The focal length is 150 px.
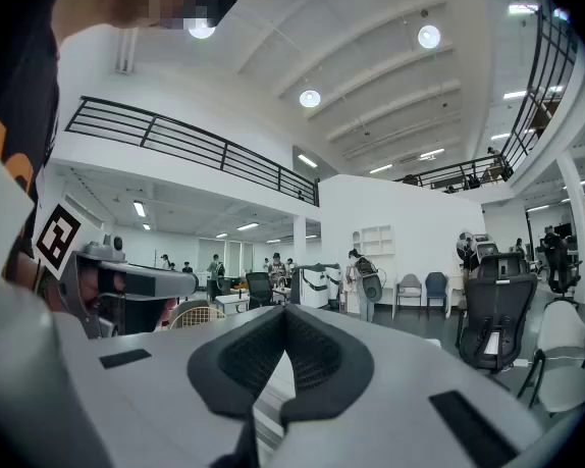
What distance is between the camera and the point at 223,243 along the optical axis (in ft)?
19.51

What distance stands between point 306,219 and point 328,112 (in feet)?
11.65

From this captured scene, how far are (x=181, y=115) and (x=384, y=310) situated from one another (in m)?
5.79

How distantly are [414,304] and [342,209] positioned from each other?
2.76m

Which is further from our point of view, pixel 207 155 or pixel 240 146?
pixel 240 146

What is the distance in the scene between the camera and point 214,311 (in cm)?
133.7

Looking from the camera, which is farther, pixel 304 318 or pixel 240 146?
pixel 240 146

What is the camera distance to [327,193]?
4.25 metres

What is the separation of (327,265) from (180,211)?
390.3cm

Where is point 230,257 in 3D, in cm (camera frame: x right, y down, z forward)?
(-231.5, 89.3, 551.6)

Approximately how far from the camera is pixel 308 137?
4569mm

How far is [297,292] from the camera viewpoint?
301.4cm

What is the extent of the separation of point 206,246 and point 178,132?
4.54 metres

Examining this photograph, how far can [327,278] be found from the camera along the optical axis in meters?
3.28

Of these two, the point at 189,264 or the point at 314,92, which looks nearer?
the point at 314,92

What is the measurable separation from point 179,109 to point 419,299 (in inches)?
243.30

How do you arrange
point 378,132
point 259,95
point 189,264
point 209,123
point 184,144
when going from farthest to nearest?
point 189,264 > point 378,132 > point 259,95 > point 209,123 > point 184,144

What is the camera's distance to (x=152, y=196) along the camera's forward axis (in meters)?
2.33

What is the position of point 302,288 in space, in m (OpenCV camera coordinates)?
(0.195, 1.076, 2.975)

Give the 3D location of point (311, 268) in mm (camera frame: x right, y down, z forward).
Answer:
(382, 703, 3070)

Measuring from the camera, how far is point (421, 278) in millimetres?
2572

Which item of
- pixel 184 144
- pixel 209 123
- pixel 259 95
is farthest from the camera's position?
pixel 259 95

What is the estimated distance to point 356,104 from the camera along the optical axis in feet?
11.79
